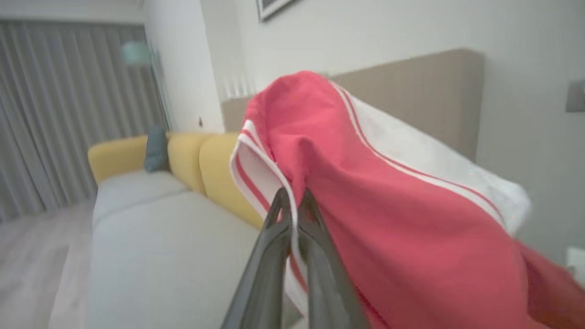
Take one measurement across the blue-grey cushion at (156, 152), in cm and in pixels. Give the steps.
Actual span: about 42.9 cm
Edges: (156, 125), (156, 170)
Span in pixels = 170 - 125 = 45 px
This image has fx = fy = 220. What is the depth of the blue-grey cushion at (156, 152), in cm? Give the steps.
Distance = focal length * actual span / span in pixels = 220 * 42.9 / 45 = 209.7 cm
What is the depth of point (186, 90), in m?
2.189
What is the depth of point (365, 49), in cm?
101.8
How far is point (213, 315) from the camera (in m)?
0.512
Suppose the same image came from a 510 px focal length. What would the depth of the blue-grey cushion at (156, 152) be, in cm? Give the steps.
Distance = focal length * actual span / span in pixels = 510 * 42.9 / 45 = 486.2 cm
